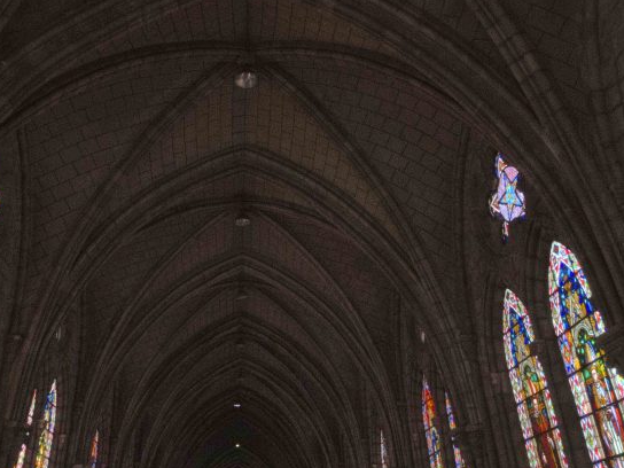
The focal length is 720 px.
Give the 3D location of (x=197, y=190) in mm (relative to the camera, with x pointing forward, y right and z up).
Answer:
(17824, -2899, 1098)

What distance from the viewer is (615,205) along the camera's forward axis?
9.44m

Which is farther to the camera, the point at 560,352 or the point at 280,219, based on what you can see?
the point at 280,219

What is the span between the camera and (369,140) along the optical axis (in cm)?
1492

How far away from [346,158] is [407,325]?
21.9 feet

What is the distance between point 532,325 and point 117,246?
8.92m

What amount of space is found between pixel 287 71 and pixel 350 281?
8.01 meters

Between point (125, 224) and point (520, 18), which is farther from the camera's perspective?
point (125, 224)

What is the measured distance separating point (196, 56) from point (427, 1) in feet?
15.0

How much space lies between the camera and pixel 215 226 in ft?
66.1

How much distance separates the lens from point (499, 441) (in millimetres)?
14356

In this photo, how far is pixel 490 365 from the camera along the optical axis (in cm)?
1471

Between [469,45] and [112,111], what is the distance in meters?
7.12

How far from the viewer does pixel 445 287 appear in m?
15.3

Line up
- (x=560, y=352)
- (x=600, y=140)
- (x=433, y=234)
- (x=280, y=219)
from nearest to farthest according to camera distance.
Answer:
(x=600, y=140) → (x=560, y=352) → (x=433, y=234) → (x=280, y=219)

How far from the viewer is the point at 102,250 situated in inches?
625

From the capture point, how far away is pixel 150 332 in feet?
81.1

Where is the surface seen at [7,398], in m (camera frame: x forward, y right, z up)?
(14.08, -6.05, -3.24)

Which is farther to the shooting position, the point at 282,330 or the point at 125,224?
the point at 282,330

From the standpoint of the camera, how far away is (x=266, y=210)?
19.1 metres

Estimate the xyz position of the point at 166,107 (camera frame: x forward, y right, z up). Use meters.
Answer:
(14.45, -3.02, 2.63)

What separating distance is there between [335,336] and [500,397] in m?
10.5

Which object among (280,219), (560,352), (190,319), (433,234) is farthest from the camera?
(190,319)
